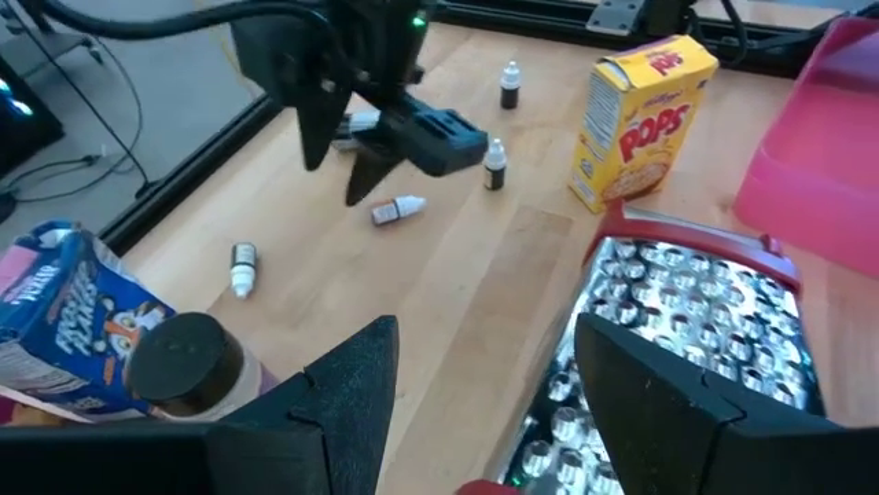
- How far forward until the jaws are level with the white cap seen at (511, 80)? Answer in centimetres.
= 39.2
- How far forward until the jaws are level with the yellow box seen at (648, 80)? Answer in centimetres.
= 21.1
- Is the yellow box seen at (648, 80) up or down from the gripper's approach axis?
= up
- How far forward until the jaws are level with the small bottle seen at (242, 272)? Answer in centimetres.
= 22.0
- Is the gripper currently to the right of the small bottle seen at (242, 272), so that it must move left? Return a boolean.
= True
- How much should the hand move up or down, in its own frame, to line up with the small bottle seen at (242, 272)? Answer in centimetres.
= down by 7.7
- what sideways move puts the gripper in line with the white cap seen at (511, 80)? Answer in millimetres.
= right by 59
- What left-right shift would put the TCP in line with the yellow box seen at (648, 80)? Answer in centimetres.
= right by 12.3
